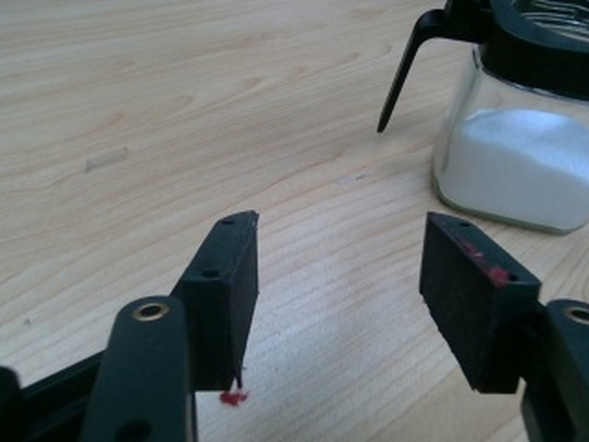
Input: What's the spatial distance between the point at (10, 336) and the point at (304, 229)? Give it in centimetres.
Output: 11.7 cm.
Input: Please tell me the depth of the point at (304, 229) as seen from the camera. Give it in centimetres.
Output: 18.0 cm.
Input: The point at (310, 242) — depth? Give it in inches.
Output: 6.9 in.
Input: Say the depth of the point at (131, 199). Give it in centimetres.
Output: 18.9 cm.
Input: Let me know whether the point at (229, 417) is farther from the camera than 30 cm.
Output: No.
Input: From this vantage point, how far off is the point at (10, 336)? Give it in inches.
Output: 5.6 in.
